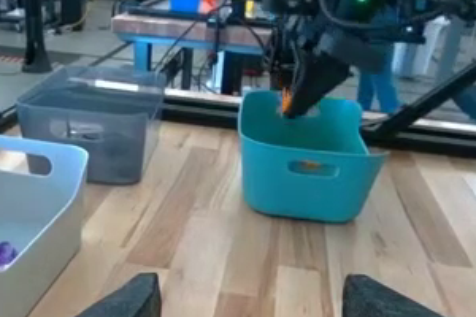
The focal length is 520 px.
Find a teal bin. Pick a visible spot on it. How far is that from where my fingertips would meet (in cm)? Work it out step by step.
Where the fingertips would meet: at (257, 302), depth ≈ 11.0 cm
Teal bin: at (302, 178), depth ≈ 48.6 cm
Forward = object depth − fingertip depth = 48.6 − 11.0 = 37.6 cm
Right of the fingertips ≈ 7.7 cm
Down from the fingertips ≈ -5.1 cm
Distance = √(forward² + right² + down²) = √(37.6² + 7.7² + (-5.1)²) = 38.7 cm
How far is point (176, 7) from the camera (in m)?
2.078
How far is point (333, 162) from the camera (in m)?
0.474
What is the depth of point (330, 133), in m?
0.652
